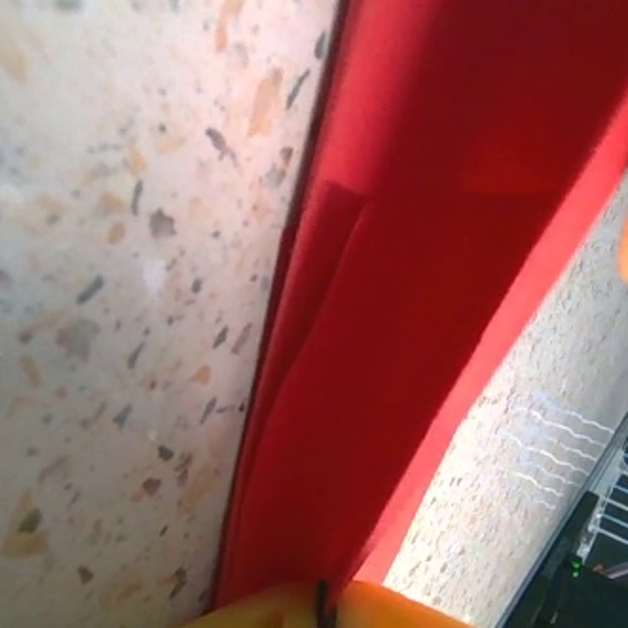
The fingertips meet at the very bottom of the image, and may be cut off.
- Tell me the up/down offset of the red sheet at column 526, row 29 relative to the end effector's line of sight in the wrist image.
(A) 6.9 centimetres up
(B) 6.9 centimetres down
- (A)
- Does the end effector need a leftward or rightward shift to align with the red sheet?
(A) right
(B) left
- (A)
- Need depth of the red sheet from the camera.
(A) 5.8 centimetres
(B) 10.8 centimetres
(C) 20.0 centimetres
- (A)
